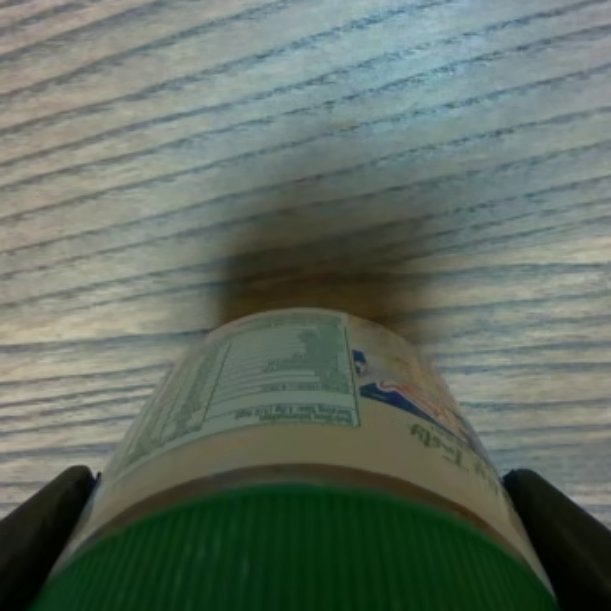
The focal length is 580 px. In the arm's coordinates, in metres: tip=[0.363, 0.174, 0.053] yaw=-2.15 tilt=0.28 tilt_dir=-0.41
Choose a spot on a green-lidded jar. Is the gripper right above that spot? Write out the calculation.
Green-lidded jar: pixel (301, 494)
Going straight down, the gripper lands at: (329, 385)
Gap right in the picture ≈ 0.000 m
Gap up in the picture ≈ 0.017 m, ignoring height (the point only appears below the landing spot because of the viewpoint)
Picture right, in the arm's axes = (cos(yaw), sin(yaw)) = (cos(-2.15), sin(-2.15)) = (-0.547, -0.837)
Picture up, in the arm's axes = (-sin(yaw), cos(yaw)) = (0.837, -0.547)
Move = gap right × picture right + gap up × picture up = 0.000 × (-0.547, -0.837) + 0.017 × (0.837, -0.547) = (0.014, -0.009) m
Target = tip + move = (0.363, 0.174) + (0.014, -0.009) = (0.377, 0.165) m
Length of the move = √(0.014² + (-0.009)²) = 0.017 m
Lined up (within 0.02 m)? 0.017 < 0.02, so yes
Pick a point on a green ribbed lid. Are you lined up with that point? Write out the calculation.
Green ribbed lid: pixel (281, 547)
Going straight down, the gripper lands at: (329, 385)
Gap right in the picture ≈ -0.002 m
Gap up in the picture ≈ 0.014 m, ignoring height (the point only appears below the landing spot because of the viewpoint)
Picture right, in the arm's axes = (cos(yaw), sin(yaw)) = (cos(-2.15), sin(-2.15)) = (-0.547, -0.837)
Picture up, in the arm's axes = (-sin(yaw), cos(yaw)) = (0.837, -0.547)
Move = gap right × picture right + gap up × picture up = -0.002 × (-0.547, -0.837) + 0.014 × (0.837, -0.547) = (0.013, -0.006) m
Target = tip + move = (0.363, 0.174) + (0.013, -0.006) = (0.376, 0.168) m
Length of the move = √(0.013² + (-0.006)²) = 0.014 m
Lined up (within 0.02 m)? 0.014 < 0.02, so yes
